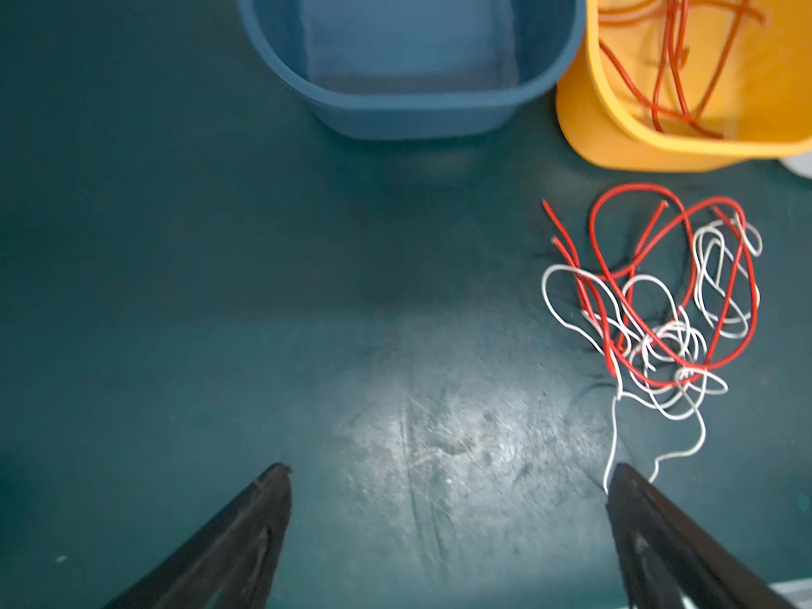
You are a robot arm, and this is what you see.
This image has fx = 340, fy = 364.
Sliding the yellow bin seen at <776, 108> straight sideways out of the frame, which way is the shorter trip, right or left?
right

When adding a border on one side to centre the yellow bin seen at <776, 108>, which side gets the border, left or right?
right

